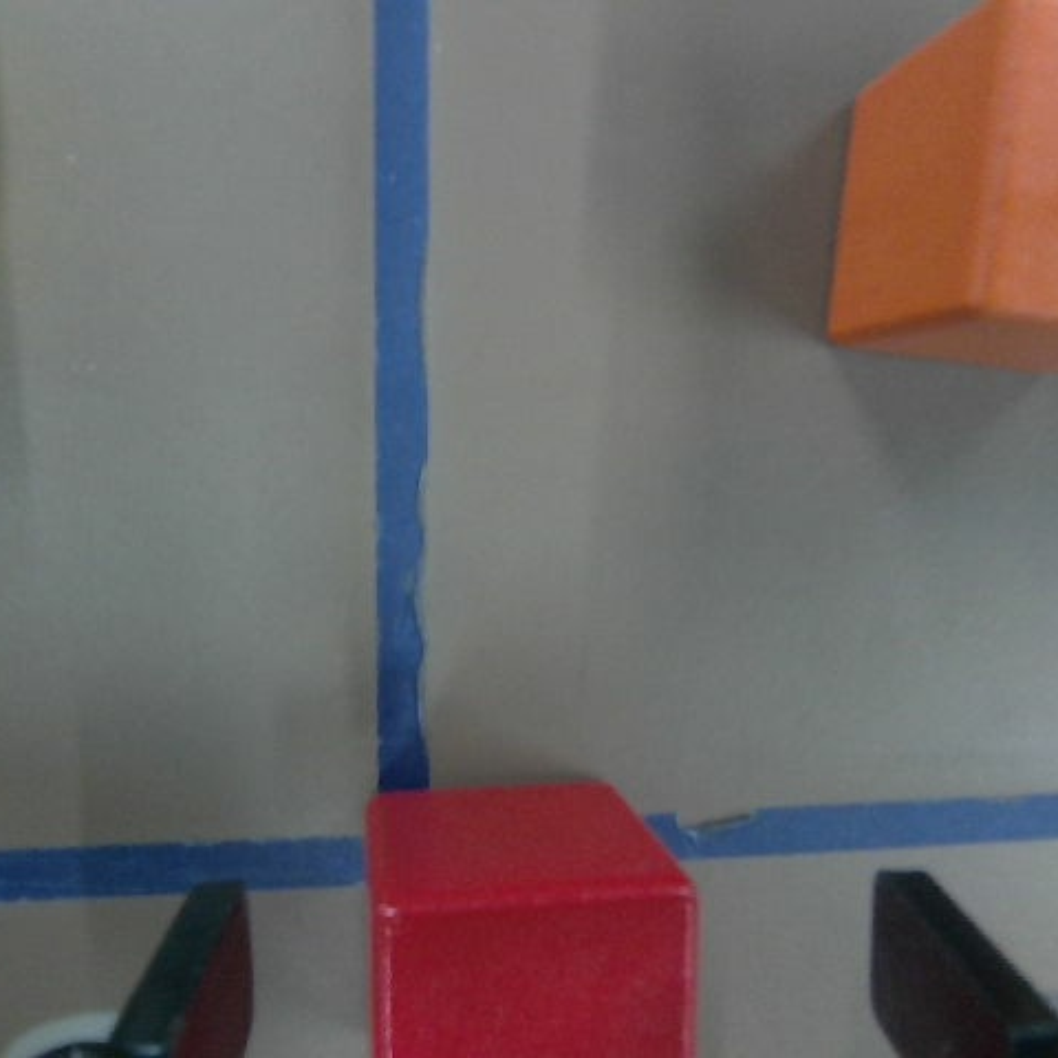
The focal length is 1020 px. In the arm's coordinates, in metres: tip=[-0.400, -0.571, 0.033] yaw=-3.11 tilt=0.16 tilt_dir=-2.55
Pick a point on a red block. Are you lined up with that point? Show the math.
Red block: at (534, 913)
Spot straight below the gripper: (552, 899)
Offset right in the image ≈ -0.004 m
Offset up in the image ≈ 0.001 m
Image right, in the arm's axes = (cos(yaw), sin(yaw)) = (cos(-3.11), sin(-3.11)) = (-1.000, -0.032)
Image up, in the arm's axes = (-sin(yaw), cos(yaw)) = (0.032, -1.000)
Move = offset right · image right + offset up · image up = -0.004 · (-1.000, -0.032) + 0.001 · (0.032, -1.000) = (0.004, -0.001) m
Goal = tip + move = (-0.400, -0.571) + (0.004, -0.001) = (-0.396, -0.572) m
Distance to move = √(0.004² + (-0.001)²) = 0.004 m
Lined up (within 0.02 m)? 0.004 < 0.02, so yes
